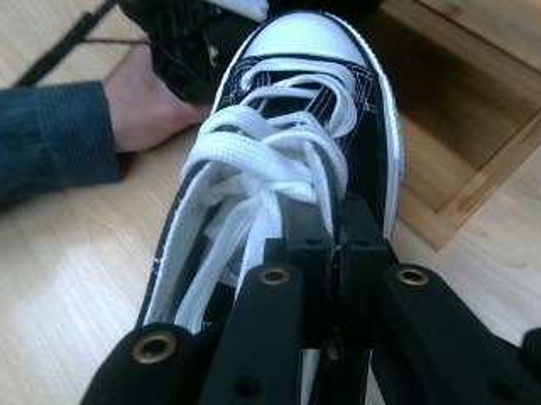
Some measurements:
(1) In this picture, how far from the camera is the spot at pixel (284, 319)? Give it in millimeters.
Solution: 61
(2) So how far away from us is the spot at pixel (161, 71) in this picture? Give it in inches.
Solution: 10.1
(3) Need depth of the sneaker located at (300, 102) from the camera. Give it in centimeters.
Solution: 14.0
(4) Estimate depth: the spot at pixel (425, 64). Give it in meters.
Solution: 0.349
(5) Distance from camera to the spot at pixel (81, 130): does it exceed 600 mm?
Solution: No
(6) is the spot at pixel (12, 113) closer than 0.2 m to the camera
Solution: No
